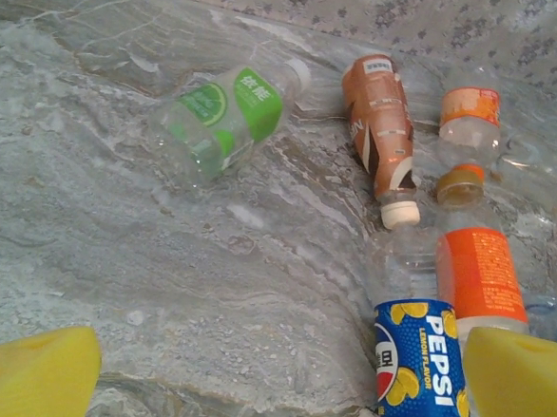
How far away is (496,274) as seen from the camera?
280mm

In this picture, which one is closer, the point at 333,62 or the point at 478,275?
the point at 478,275

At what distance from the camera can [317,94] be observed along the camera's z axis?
0.402 meters

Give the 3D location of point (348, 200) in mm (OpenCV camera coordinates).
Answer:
(65, -7, 348)

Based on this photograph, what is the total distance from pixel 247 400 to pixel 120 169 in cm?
19.7

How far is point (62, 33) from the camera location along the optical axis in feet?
1.112

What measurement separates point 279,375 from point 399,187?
185 millimetres

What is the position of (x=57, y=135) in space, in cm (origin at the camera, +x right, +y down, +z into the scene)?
(-17.6, -5.8, 29.3)

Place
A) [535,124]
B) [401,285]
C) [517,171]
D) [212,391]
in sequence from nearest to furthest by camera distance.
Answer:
[212,391] → [401,285] → [517,171] → [535,124]

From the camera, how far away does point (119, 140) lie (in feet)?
1.008

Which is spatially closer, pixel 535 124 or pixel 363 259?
pixel 363 259

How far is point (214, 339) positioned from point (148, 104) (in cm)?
21.0

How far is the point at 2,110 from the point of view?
0.289m

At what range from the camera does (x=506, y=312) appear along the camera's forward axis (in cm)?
26.5

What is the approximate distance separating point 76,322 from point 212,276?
0.307 ft

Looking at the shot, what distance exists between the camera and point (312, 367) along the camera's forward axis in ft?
0.888

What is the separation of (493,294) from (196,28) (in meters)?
0.375

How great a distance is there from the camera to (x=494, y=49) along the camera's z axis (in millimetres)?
517

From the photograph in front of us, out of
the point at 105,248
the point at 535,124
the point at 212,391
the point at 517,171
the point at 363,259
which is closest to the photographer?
the point at 212,391

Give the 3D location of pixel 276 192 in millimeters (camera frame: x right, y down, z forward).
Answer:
(-2, -14, 329)

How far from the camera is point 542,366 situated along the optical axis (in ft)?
0.225

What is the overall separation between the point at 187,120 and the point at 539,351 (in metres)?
0.245

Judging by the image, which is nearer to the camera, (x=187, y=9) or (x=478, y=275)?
(x=478, y=275)
